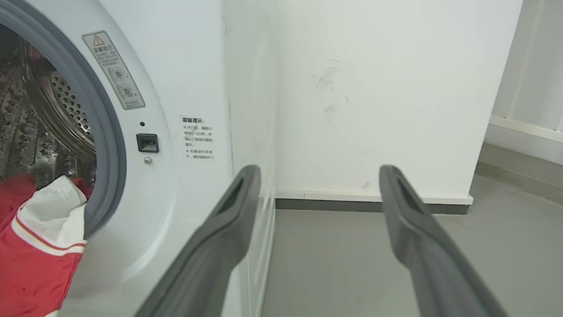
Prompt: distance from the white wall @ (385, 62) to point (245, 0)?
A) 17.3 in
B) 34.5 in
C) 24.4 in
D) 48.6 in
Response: C) 24.4 in

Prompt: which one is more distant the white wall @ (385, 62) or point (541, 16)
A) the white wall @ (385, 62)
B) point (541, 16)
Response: B) point (541, 16)

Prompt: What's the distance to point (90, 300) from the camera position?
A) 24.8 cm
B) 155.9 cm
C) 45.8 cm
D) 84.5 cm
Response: C) 45.8 cm

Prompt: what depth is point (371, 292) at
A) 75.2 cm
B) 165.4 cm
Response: A) 75.2 cm

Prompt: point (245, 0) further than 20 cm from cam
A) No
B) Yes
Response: B) Yes

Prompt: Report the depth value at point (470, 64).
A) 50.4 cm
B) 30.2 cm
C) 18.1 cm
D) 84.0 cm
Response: D) 84.0 cm

